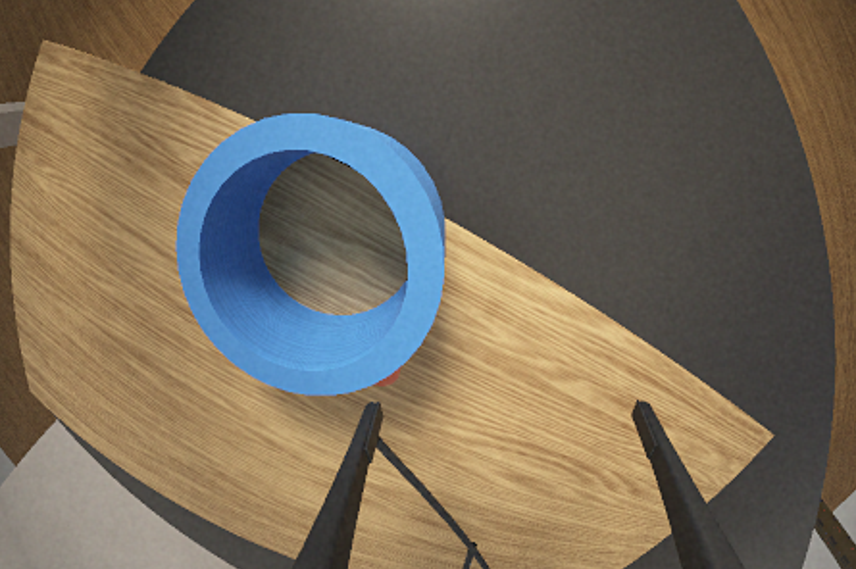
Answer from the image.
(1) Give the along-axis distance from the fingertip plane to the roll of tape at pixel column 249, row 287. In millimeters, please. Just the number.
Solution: 44
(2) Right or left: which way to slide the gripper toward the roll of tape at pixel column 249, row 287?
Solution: left
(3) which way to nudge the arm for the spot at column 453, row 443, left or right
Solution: left
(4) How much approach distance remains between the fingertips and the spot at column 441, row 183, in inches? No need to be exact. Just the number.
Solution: 3
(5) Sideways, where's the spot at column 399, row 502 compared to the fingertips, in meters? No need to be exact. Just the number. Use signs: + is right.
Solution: -0.06
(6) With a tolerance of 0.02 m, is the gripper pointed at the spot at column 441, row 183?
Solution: No
